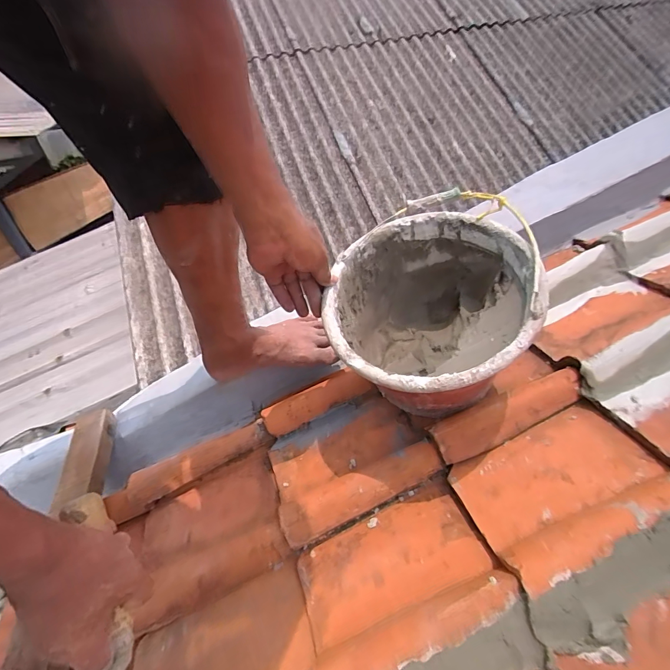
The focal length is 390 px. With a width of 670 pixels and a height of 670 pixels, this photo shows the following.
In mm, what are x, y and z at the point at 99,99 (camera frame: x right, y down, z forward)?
(-236, -236, 390)

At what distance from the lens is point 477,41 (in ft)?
7.149

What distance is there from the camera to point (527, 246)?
488 millimetres

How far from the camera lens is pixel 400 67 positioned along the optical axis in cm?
204.7

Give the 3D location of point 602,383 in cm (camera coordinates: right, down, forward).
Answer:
(36.6, 6.5, 52.3)

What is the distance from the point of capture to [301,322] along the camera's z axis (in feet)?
2.330

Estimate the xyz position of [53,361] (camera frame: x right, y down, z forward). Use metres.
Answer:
(-1.429, 0.131, 2.024)

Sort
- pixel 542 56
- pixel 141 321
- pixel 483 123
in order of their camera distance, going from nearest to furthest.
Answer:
pixel 141 321, pixel 483 123, pixel 542 56

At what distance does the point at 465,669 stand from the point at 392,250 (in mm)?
501

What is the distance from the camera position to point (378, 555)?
495 millimetres

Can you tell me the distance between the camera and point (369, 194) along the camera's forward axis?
5.450ft

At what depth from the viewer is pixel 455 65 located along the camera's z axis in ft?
6.799

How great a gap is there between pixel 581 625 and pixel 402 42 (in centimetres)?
261.6

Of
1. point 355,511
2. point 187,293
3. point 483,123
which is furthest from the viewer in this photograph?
point 483,123

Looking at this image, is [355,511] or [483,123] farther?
[483,123]

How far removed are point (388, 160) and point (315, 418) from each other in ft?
4.860

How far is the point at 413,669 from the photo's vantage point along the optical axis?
0.381 m

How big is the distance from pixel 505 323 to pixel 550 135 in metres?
1.929

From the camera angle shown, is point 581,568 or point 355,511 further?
point 355,511

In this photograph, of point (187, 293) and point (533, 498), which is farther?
point (187, 293)

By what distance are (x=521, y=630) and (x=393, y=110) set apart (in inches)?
82.76

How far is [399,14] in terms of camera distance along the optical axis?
2226mm

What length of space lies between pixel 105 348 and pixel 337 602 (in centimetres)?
209.1
